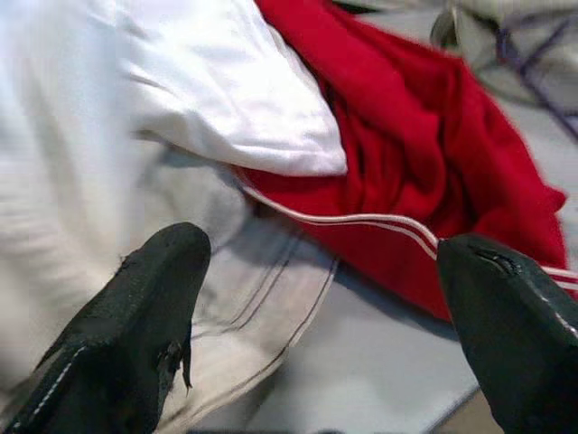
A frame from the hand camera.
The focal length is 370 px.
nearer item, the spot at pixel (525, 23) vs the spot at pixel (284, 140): The spot at pixel (284, 140).
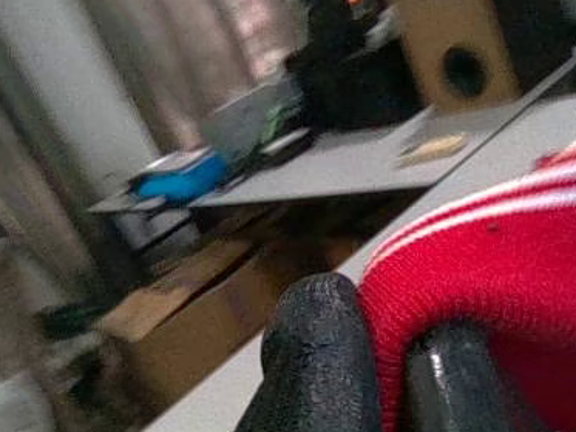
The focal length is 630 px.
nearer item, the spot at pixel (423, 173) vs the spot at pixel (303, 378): The spot at pixel (303, 378).
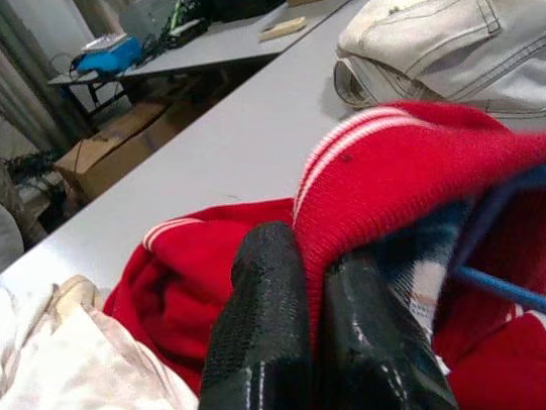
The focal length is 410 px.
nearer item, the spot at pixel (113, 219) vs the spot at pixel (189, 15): The spot at pixel (113, 219).
